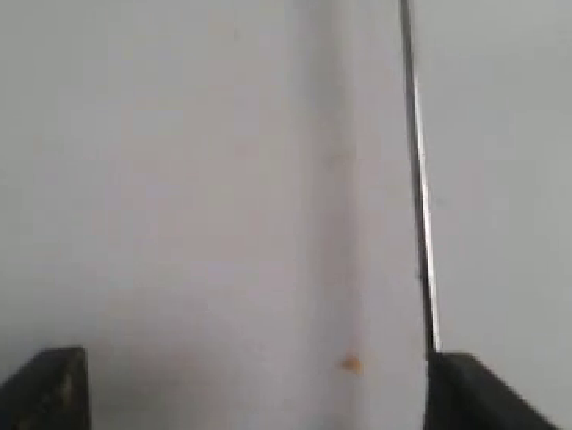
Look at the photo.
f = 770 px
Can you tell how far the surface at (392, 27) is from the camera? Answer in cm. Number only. 14.7
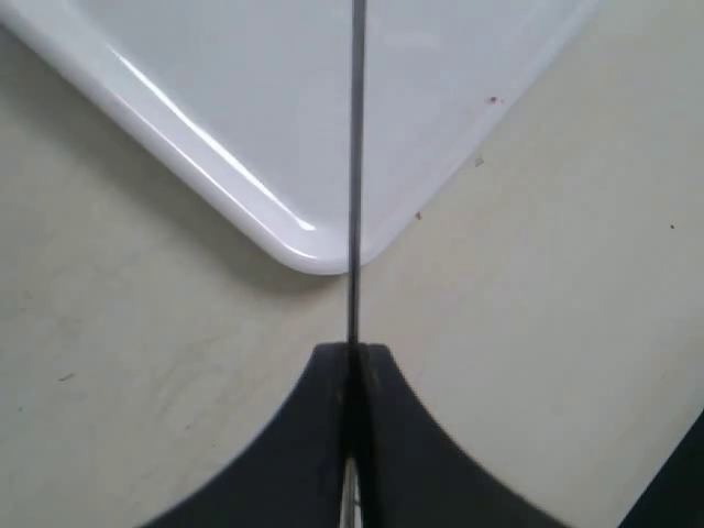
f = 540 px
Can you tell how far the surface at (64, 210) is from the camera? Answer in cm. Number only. 17.2
